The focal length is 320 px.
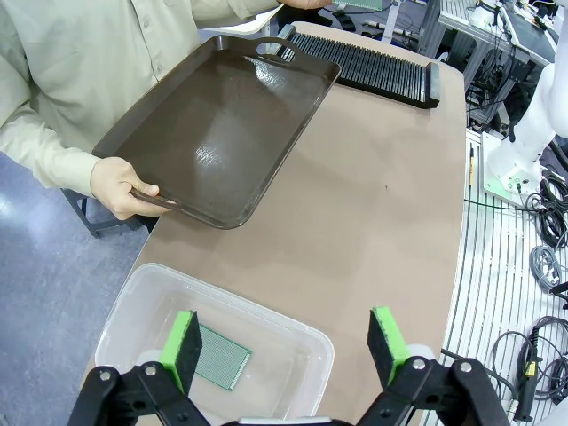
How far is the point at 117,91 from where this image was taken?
0.502m

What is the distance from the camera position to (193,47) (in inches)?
23.96

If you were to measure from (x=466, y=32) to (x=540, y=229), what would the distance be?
125.3cm

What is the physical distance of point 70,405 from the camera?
1124 millimetres

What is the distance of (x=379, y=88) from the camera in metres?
0.770

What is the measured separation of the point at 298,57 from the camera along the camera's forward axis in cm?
58.1

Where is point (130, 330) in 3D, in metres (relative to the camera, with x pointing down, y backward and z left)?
(0.189, -0.468, 0.255)

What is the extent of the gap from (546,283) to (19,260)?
8.061 feet

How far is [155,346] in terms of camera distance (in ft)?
1.642

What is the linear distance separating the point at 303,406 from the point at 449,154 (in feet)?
2.113

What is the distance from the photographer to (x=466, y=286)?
0.699m

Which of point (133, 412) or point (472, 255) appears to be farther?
point (472, 255)

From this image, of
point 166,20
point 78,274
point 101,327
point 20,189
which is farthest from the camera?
point 20,189

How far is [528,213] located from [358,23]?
243.6cm

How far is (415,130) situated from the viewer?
735 mm

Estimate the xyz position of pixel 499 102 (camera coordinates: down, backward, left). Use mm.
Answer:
(-745, -1662, -1396)

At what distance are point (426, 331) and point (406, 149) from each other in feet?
1.351

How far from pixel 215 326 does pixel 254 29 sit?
0.900 m

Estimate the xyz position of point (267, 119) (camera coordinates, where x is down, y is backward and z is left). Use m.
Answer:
(-0.164, -0.523, 0.029)

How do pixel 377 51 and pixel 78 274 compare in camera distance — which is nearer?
pixel 377 51

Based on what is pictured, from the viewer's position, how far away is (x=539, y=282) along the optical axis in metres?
0.701

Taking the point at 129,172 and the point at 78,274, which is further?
the point at 78,274

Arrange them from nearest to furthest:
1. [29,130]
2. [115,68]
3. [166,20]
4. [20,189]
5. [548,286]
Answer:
[29,130] → [115,68] → [166,20] → [548,286] → [20,189]
